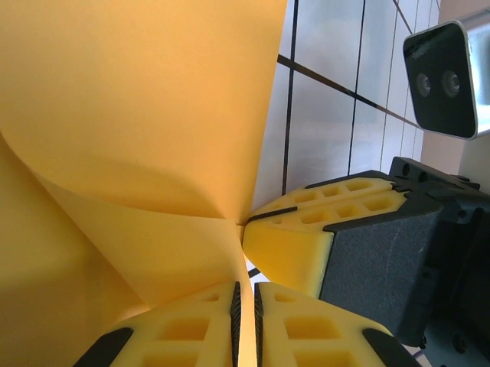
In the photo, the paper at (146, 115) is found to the left of the gripper.
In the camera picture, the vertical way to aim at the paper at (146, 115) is up.
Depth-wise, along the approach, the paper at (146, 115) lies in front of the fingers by 0.02 m.
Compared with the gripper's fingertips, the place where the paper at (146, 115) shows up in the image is higher.
